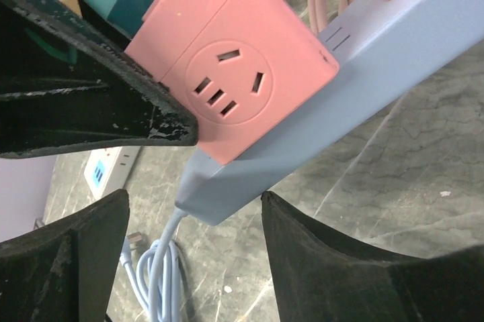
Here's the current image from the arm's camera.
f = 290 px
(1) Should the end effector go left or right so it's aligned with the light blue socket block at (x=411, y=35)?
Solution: right
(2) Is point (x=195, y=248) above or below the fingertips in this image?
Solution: below
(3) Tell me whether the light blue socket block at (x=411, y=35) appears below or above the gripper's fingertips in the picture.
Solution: above
